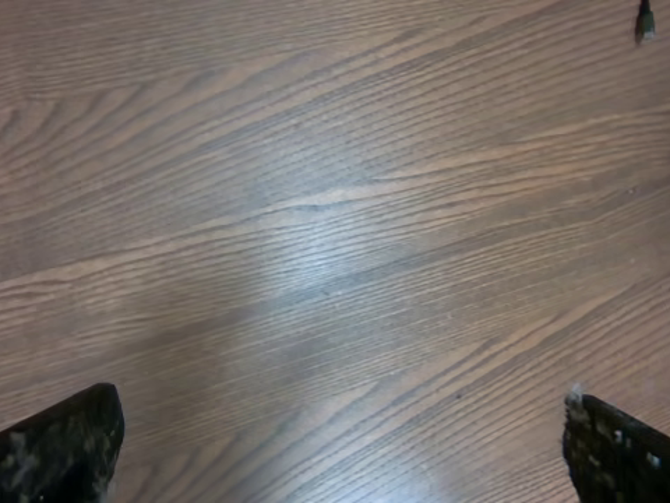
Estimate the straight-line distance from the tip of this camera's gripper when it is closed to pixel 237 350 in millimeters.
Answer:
279

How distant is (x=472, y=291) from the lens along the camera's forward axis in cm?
39.4

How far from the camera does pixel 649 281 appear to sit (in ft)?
1.392

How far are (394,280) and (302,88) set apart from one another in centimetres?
17.8

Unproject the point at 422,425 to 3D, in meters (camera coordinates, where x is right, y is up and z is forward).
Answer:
(0.074, -0.146, 0.379)

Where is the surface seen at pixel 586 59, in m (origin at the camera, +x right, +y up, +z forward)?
(0.245, 0.186, 0.429)

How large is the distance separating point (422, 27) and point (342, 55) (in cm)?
8.0

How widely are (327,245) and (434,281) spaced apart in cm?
9.8

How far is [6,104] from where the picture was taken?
0.344 metres

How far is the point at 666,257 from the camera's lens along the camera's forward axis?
16.88 inches

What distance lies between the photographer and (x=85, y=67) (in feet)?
1.166

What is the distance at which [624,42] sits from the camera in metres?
0.438

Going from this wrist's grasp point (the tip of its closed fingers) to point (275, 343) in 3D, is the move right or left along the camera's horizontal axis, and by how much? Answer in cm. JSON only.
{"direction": "left", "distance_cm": 4.9}

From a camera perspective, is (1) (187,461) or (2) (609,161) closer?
(1) (187,461)

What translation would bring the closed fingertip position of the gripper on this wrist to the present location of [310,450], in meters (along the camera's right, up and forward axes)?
(-0.022, -0.125, 0.268)

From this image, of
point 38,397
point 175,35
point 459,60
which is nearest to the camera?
point 38,397

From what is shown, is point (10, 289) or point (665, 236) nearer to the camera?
point (10, 289)

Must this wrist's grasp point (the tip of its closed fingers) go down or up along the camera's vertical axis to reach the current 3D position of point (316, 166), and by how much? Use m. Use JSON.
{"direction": "up", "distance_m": 0.104}

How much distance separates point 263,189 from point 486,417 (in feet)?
0.892

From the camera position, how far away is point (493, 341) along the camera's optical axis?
0.394 m

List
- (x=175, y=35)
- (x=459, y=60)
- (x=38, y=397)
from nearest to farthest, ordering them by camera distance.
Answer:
(x=38, y=397), (x=175, y=35), (x=459, y=60)

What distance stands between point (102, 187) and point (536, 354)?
388 millimetres

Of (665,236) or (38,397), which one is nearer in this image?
(38,397)

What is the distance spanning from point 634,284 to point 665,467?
427mm

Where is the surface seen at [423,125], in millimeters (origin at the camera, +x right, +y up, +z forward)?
(78, 111, 397)

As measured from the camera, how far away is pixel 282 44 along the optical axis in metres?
0.381

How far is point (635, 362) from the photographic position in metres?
0.416
